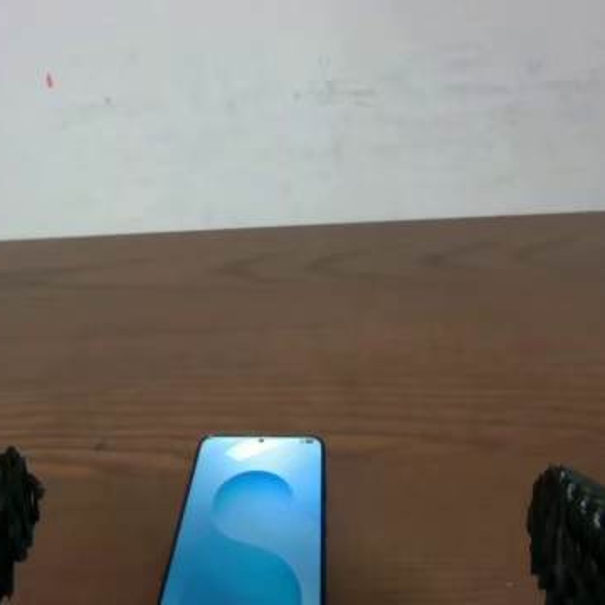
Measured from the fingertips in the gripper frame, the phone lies 0.015 metres to the left, 0.148 metres down and 0.113 metres forward.
